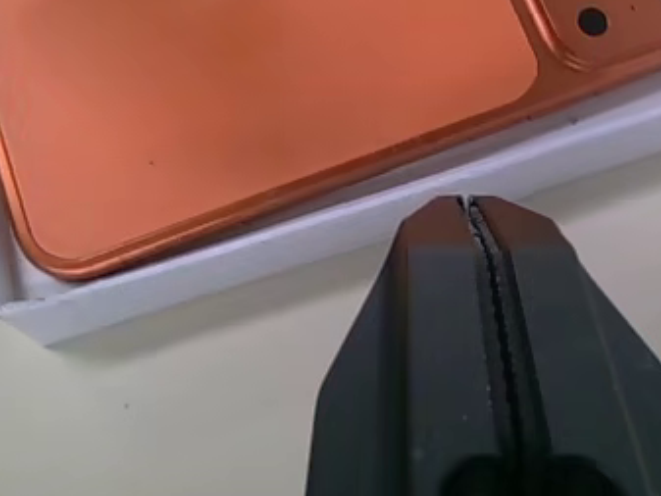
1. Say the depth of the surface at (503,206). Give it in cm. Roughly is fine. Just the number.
9
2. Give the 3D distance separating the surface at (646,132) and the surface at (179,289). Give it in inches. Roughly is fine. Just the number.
4
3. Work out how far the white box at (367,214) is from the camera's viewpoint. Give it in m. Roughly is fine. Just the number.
0.17
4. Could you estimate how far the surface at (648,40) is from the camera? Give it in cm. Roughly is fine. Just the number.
17
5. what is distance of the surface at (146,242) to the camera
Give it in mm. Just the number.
163
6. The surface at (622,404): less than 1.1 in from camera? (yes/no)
no
